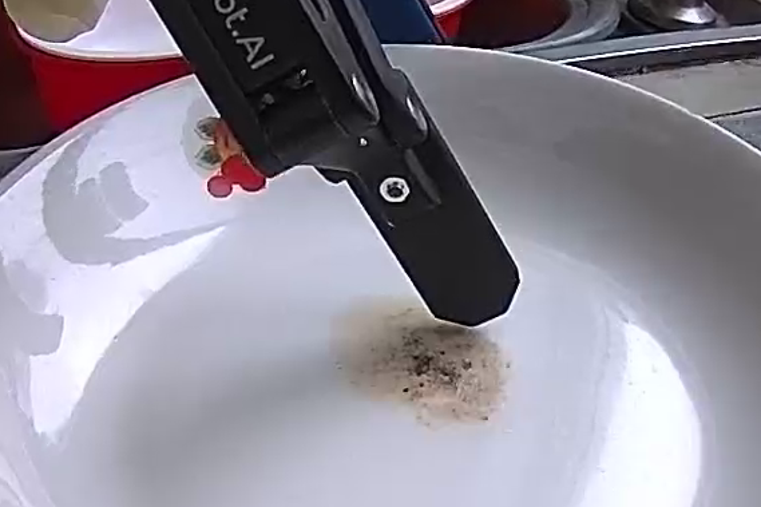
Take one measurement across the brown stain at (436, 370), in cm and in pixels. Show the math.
True size: about 3.4 cm
Edges: (337, 333), (502, 395)
Apparent size = sqrt((502 - 337)^2 + (395 - 333)^2) = 176 px
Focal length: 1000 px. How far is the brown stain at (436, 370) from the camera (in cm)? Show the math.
Depth = focal length * true size / apparent size = 1000 * 3.4 / 176 = 19.3 cm
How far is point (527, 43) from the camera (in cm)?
39.6
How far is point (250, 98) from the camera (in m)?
0.141
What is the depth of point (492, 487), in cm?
16.4
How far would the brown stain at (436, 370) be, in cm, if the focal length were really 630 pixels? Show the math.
Depth = focal length * true size / apparent size = 630 * 3.4 / 176 = 12.2 cm
